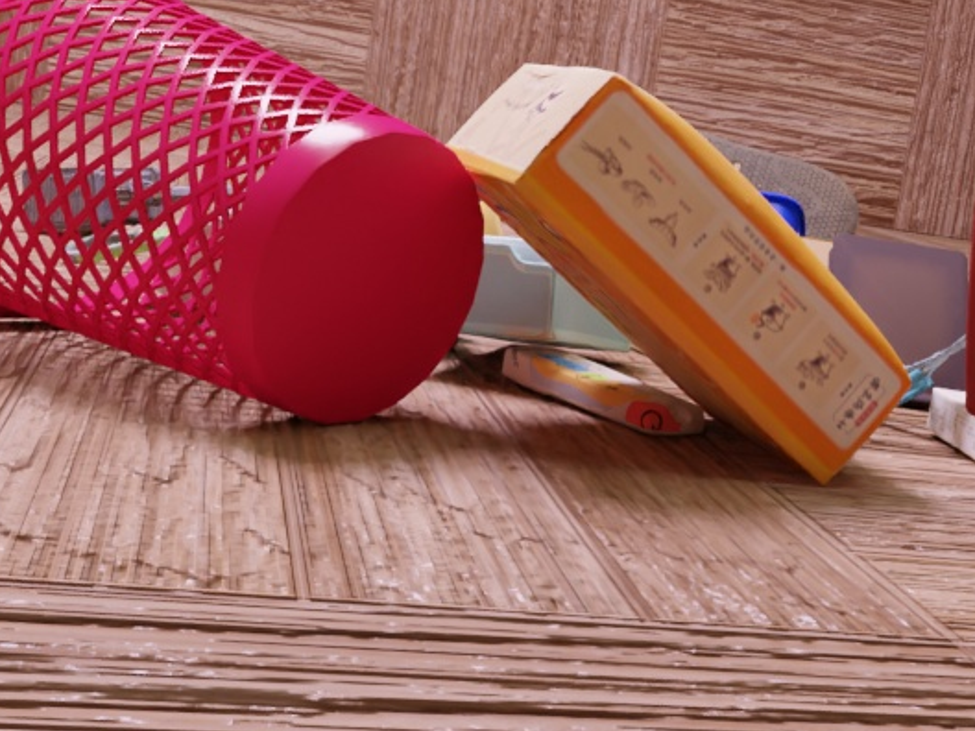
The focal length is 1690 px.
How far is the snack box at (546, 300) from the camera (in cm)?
91.7
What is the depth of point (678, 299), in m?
0.72
